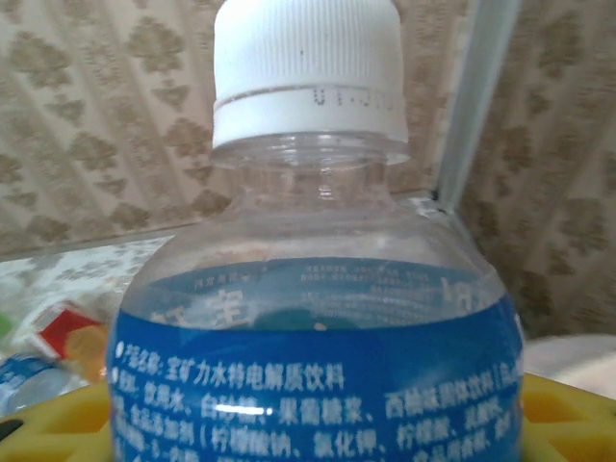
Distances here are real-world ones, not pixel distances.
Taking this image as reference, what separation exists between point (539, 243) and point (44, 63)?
662 mm

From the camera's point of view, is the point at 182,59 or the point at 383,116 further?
the point at 182,59

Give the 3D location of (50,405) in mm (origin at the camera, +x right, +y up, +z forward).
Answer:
(-47, -32, 67)

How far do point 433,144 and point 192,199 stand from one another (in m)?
0.425

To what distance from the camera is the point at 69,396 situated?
7.0 cm

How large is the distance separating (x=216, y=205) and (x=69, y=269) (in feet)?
0.848

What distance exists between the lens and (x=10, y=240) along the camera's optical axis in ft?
2.129

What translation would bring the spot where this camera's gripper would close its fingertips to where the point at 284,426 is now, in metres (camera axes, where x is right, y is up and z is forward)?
(-0.005, 0.010, -0.045)

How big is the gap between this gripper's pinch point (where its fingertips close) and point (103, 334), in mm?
456

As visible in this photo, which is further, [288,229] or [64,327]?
[64,327]

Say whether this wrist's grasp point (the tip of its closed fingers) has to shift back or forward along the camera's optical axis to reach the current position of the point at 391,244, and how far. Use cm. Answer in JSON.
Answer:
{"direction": "back", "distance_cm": 2.4}

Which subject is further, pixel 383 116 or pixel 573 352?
pixel 573 352

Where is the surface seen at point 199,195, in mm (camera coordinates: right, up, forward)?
(-190, 60, 644)

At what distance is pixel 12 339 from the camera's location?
0.528 m

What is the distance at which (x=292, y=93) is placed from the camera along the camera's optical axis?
0.077m

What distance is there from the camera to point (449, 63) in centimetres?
54.0

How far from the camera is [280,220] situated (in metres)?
0.075

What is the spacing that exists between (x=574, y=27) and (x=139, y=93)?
0.512 metres

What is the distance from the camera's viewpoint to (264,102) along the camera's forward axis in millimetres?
78

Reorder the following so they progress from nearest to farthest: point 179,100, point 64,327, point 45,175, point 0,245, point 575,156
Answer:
1. point 575,156
2. point 64,327
3. point 179,100
4. point 45,175
5. point 0,245

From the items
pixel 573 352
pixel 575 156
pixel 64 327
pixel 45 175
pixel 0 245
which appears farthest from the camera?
pixel 0 245

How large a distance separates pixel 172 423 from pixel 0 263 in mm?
770

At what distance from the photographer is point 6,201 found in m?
0.591

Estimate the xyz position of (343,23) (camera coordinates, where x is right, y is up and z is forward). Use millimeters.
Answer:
(7, 42, 76)

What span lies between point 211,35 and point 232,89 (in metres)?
0.451

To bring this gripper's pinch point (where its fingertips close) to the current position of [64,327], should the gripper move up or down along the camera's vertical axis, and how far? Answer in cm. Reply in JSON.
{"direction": "down", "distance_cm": 8.6}

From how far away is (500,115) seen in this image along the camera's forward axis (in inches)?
20.50
